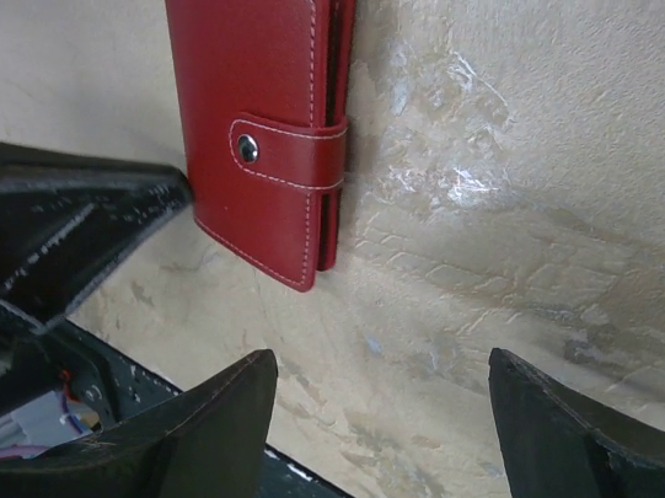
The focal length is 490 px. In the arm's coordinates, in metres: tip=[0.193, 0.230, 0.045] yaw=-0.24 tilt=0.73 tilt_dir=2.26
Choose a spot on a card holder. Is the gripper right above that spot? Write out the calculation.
Card holder: pixel (261, 67)
Spot straight below the gripper: (438, 315)
Offset right in the image ≈ -0.053 m
Offset up in the image ≈ 0.081 m
Image right, in the arm's axes = (cos(yaw), sin(yaw)) = (cos(-0.24), sin(-0.24)) = (0.971, -0.238)
Image up, in the arm's axes = (-sin(yaw), cos(yaw)) = (0.238, 0.971)
Move = offset right × image right + offset up × image up = -0.053 × (0.971, -0.238) + 0.081 × (0.238, 0.971) = (-0.032, 0.091) m
Goal = tip + move = (0.193, 0.230) + (-0.032, 0.091) = (0.161, 0.321) m
Length of the move = √((-0.032)² + 0.091²) = 0.096 m
Lined up (within 0.02 m)? 0.096 ≥ 0.02, so no
